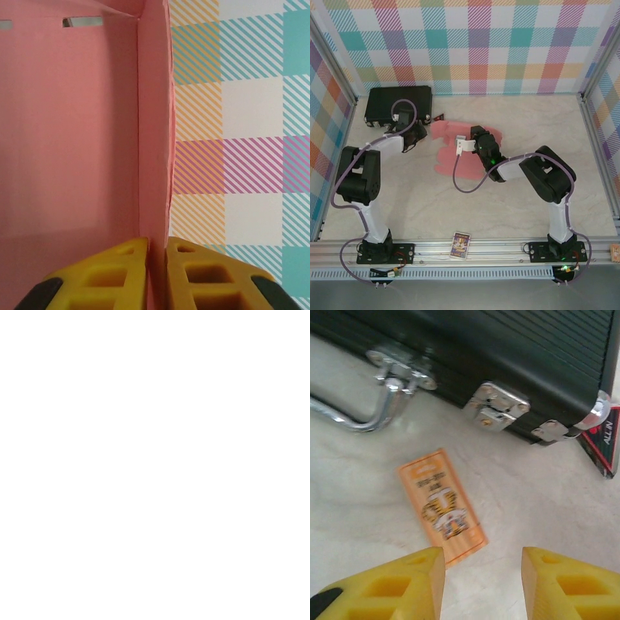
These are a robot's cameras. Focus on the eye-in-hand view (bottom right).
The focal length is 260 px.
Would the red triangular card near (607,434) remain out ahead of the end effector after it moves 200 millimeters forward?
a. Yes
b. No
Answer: b.
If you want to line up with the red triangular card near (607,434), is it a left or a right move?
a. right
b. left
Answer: a.
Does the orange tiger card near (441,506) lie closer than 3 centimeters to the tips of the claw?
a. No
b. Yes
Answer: a.
